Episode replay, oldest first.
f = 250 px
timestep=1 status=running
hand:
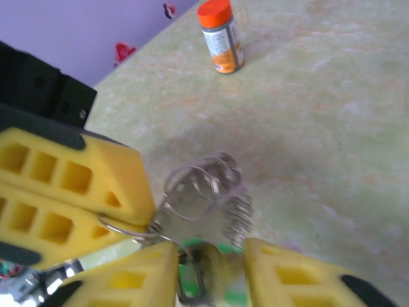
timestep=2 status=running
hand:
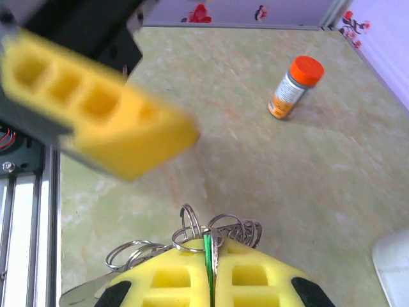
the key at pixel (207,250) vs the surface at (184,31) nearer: The key at pixel (207,250)
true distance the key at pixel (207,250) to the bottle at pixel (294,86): 38 centimetres
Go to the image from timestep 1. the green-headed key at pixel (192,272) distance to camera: 10 centimetres
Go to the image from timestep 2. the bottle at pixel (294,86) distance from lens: 40 centimetres
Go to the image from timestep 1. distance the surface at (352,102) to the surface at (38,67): 35 centimetres
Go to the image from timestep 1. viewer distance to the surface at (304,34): 44 centimetres
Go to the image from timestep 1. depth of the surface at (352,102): 33 centimetres
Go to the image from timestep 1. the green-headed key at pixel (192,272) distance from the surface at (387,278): 22 centimetres
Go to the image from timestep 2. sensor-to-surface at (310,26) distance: 69 centimetres
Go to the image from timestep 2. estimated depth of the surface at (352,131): 50 centimetres
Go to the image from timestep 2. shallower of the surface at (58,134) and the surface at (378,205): The surface at (58,134)
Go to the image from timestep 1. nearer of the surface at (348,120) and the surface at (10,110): The surface at (10,110)
